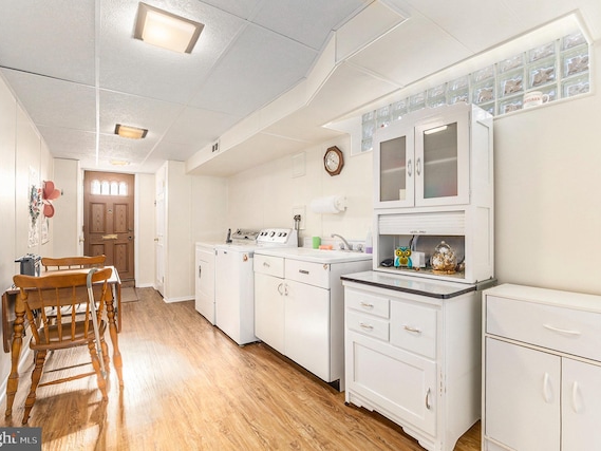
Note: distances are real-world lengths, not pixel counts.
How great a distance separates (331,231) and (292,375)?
4.71 feet

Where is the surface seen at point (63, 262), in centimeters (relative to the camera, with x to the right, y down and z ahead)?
(-230, 36, 306)

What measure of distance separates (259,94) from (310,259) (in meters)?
1.48

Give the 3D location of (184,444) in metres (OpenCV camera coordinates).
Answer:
(-0.66, 1.24, 1.77)

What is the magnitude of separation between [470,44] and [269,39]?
1141 mm

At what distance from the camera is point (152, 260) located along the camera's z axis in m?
6.49

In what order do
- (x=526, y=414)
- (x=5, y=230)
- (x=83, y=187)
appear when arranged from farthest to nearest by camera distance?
(x=83, y=187) > (x=5, y=230) > (x=526, y=414)

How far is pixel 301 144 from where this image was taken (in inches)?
137

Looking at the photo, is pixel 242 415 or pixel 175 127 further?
pixel 175 127

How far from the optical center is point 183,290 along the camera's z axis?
5262 millimetres

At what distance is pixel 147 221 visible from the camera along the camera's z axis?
6429mm

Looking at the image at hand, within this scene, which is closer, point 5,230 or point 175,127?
point 5,230

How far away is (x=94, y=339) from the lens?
2174 millimetres

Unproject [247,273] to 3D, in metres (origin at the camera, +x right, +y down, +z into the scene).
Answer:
(-0.55, 0.50, 3.28)

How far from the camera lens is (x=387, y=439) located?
178cm

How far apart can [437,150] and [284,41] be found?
118 centimetres

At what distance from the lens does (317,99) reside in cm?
231

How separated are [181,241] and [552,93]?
5046 millimetres

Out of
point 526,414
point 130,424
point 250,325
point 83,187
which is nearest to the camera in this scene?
point 526,414

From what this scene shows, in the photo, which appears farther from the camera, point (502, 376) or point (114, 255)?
point (114, 255)

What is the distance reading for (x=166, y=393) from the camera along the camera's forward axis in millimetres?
2324

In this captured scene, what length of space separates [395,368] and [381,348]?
0.13 metres

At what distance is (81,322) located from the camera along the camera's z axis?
2.56m
